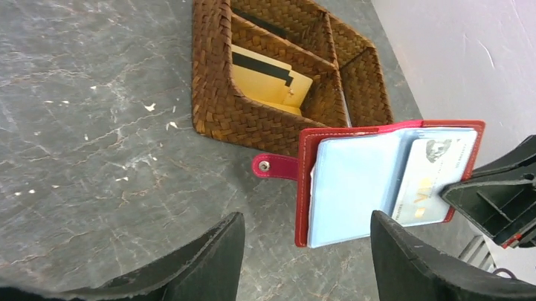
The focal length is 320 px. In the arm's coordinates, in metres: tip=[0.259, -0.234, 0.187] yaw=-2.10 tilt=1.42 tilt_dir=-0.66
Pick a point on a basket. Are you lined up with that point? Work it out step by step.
Basket: at (287, 29)
Going straight down, the gripper lands at: (172, 277)
Offset right in the image ≈ 0.081 m
Offset up in the image ≈ 0.344 m
Image right, in the arm's axes = (cos(yaw), sin(yaw)) = (cos(-2.10), sin(-2.10)) = (-0.505, -0.863)
Image up, in the arm's axes = (-sin(yaw), cos(yaw)) = (0.863, -0.505)
Move = offset right * image right + offset up * image up = 0.081 * (-0.505, -0.863) + 0.344 * (0.863, -0.505) = (0.256, -0.244) m
Target = tip + move = (0.259, -0.234) + (0.256, -0.244) = (0.515, -0.478) m
Distance to move = sqrt(0.256^2 + (-0.244)^2) = 0.354 m
Lined up (within 0.02 m)? 0.354 >= 0.02, so no
